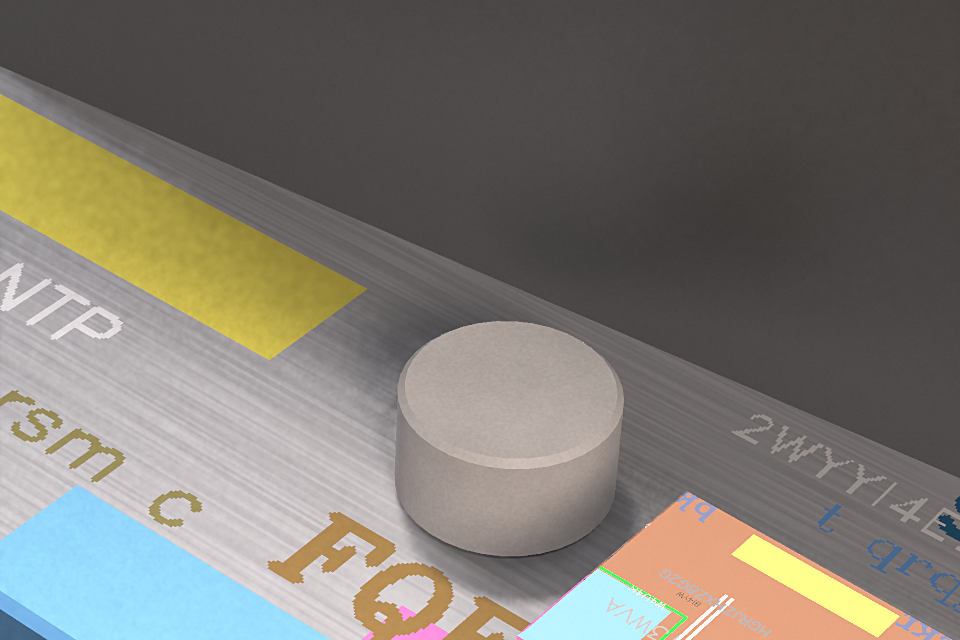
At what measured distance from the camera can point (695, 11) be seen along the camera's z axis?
0.525 metres

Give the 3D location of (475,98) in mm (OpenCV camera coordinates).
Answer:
(-1, -45, 568)

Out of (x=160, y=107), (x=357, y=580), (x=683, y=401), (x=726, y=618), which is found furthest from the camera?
(x=160, y=107)

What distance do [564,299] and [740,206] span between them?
0.055 meters

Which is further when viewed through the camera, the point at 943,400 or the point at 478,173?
the point at 478,173

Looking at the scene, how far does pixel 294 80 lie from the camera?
595mm

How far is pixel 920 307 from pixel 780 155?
0.128ft

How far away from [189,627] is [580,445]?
78 millimetres

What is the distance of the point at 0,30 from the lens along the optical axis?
639 millimetres

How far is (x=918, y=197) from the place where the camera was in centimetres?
51.9

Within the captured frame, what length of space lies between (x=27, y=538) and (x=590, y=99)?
13.7 centimetres

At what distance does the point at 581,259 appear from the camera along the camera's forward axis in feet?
1.888

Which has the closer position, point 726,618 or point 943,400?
point 726,618

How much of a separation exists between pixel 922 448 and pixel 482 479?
94 mm

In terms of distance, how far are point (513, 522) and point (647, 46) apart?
94 mm

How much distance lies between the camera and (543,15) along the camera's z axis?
547 mm

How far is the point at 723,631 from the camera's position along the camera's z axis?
46.1 centimetres

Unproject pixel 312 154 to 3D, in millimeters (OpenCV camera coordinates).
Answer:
(-36, -35, 604)

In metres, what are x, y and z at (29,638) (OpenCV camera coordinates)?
(-0.082, 0.058, 0.512)

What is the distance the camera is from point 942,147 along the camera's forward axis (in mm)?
510

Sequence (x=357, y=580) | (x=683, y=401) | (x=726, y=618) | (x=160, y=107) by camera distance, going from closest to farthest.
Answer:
(x=726, y=618)
(x=357, y=580)
(x=683, y=401)
(x=160, y=107)

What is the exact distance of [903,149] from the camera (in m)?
0.515
